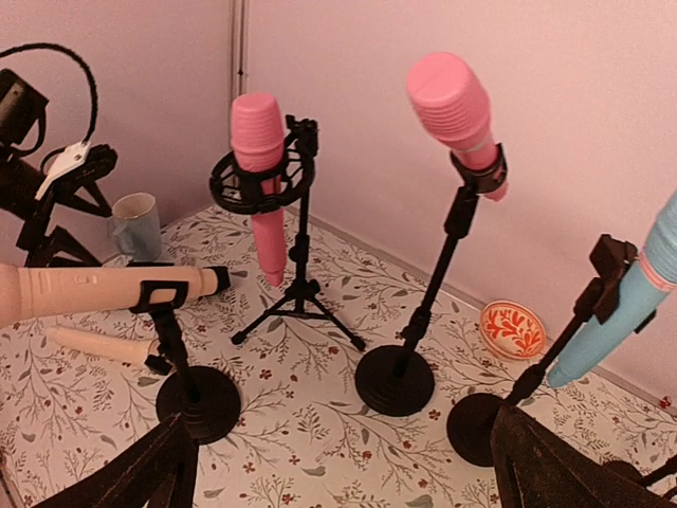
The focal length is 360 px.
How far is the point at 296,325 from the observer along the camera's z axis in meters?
0.54

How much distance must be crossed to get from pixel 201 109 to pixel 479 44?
57.5 centimetres

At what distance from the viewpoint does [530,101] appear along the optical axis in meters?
0.43

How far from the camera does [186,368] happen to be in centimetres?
35.0

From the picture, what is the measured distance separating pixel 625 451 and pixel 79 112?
1065mm

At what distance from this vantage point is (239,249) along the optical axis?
669 millimetres

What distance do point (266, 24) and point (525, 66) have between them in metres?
0.51

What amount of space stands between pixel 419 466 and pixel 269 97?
0.43 metres

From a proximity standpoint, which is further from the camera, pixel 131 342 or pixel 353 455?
pixel 131 342

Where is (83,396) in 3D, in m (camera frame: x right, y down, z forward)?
(-0.355, 0.200, 0.384)

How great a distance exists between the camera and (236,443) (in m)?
0.38

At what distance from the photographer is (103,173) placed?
0.996 ft

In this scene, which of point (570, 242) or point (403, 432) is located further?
point (570, 242)

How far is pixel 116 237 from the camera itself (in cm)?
51.9

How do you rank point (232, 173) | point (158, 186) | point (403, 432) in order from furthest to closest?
point (158, 186) → point (403, 432) → point (232, 173)

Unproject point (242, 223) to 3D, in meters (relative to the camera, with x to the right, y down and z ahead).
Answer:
(-0.202, -0.058, 0.734)

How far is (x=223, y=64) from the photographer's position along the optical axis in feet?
2.28

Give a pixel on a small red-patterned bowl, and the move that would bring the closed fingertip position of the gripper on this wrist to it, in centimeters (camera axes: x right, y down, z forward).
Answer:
[512,329], offset (28.6, 7.7, 45.1)
